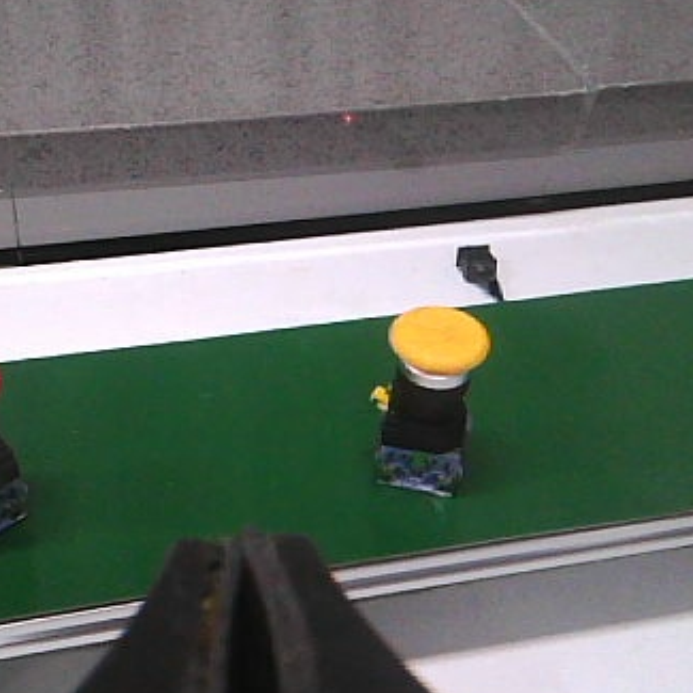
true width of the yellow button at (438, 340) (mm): 37
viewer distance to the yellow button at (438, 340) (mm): 402
